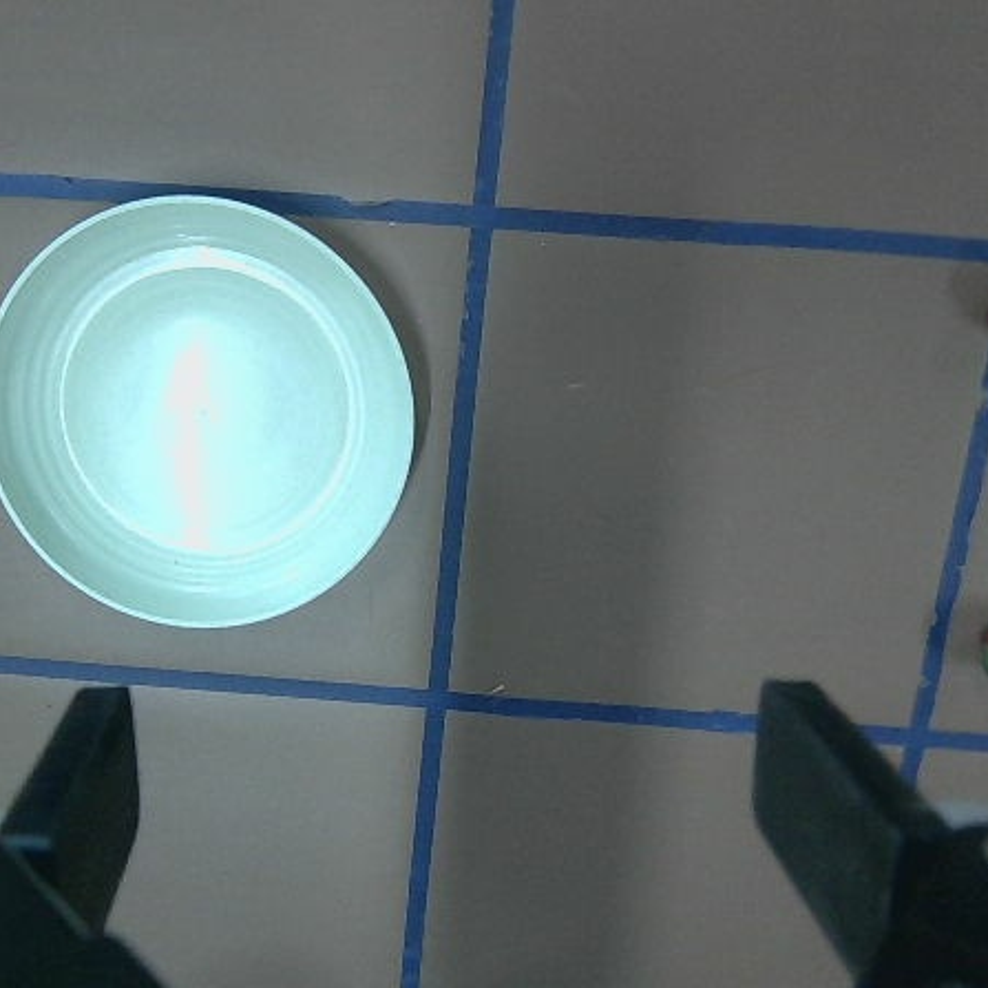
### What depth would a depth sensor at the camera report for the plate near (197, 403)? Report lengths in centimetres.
48.4 cm

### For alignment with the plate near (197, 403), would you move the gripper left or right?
left

